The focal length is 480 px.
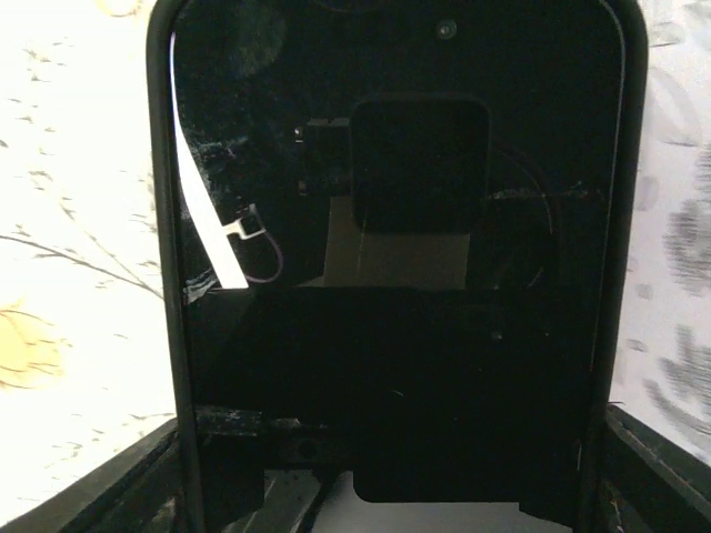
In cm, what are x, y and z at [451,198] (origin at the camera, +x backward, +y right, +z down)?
(-7.5, 1.5, -1.1)

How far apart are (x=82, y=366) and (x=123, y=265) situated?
0.023 m

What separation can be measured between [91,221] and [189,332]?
2.9 centimetres

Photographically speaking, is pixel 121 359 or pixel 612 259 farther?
pixel 121 359

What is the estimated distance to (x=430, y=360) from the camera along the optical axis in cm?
8.0

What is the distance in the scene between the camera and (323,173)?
75mm

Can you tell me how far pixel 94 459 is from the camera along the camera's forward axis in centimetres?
10.2

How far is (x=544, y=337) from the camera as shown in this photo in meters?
0.079

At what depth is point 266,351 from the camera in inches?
3.21

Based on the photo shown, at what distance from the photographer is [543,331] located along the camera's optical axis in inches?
3.08

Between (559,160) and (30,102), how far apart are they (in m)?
0.090

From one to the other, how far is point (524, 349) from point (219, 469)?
0.192 ft

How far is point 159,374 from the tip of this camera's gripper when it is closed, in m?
0.049

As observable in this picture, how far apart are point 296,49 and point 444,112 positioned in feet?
0.079

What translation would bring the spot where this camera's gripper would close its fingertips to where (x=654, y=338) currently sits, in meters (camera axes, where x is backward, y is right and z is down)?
(-0.007, 0.059, -0.019)

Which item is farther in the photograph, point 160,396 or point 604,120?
point 160,396

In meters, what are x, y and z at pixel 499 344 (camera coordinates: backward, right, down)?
(-0.079, 0.024, 0.013)

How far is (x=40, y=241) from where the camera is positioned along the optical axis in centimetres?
9.1

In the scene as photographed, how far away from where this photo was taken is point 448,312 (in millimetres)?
78

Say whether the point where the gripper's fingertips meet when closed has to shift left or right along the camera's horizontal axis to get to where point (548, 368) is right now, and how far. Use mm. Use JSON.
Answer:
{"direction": "right", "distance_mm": 26}

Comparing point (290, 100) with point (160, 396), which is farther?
point (160, 396)

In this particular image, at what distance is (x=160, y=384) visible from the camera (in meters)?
0.098

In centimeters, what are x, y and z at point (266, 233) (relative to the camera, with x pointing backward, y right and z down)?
(-7.8, -1.4, -0.5)

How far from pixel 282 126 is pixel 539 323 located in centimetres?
5.2
